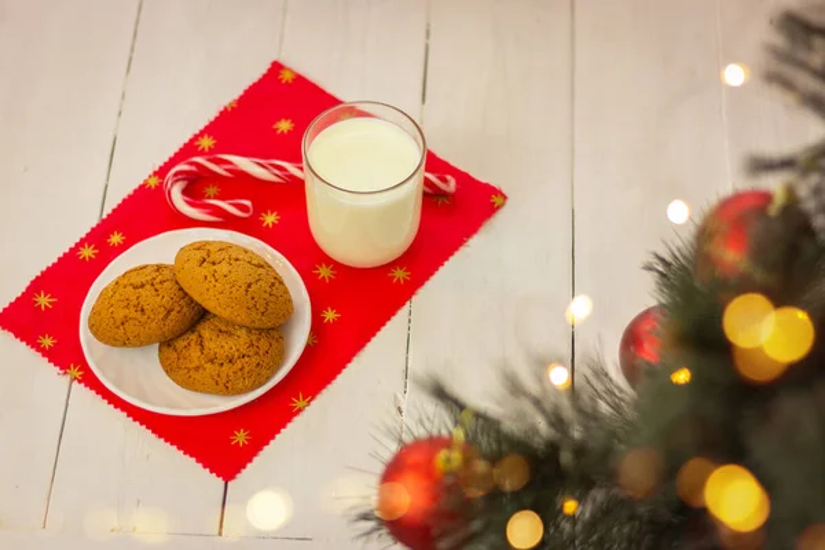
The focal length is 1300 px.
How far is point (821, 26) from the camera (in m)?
0.546
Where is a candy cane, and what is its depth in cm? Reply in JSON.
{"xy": [255, 171], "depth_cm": 83.7}
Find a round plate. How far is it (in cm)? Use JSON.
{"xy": [146, 365], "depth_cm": 76.2}
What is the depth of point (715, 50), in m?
0.929
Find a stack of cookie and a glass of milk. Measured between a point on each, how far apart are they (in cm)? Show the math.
Stack of cookie: at (201, 315), depth ~ 75.7 cm
Glass of milk: at (363, 182), depth ~ 77.9 cm
Offset across the image ~ 12.3 cm
Depth offset = 77.9 - 75.7 = 2.2 cm
Distance = sqrt(offset across the image**2 + depth offset**2) = sqrt(12.3**2 + 2.2**2) = 12.5 cm
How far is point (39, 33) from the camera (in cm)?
91.4
